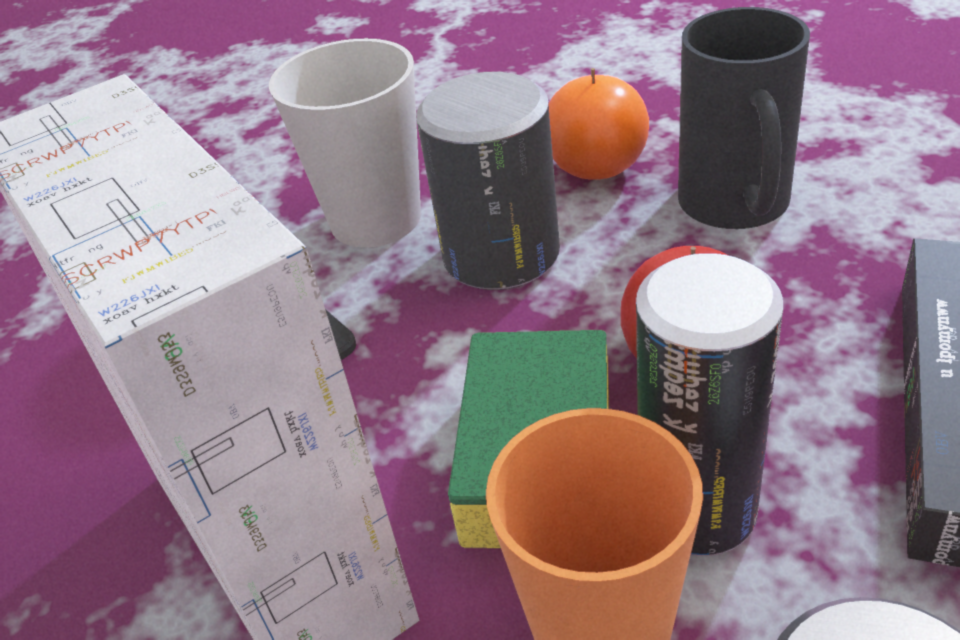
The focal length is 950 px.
Work out how far the cup at <355, 137> is from the camera's viewpoint.
(A) 27 centimetres
(B) 18 centimetres
(C) 39 centimetres
(D) 56 centimetres
D
Where along the depth axis is the mug at <737, 113>, counting from the camera?
(A) 23 centimetres
(B) 54 centimetres
(C) 36 centimetres
(D) 81 centimetres
B
For this image, determine the depth of the point at <217, 231>.
(A) 15 centimetres
(B) 29 centimetres
B
Of the two, the can at <712, 380> and the point at <522, 384>, which is closest to the camera?
(A) the point at <522, 384>
(B) the can at <712, 380>
B
I'd like the distance from the camera to the point at <302, 92>.
(A) 61 centimetres
(B) 35 centimetres
(C) 103 centimetres
A
Is the point at <905, 292> nearer to the point the photo was taken from than the point at <297, 595>?
(A) No
(B) Yes
A
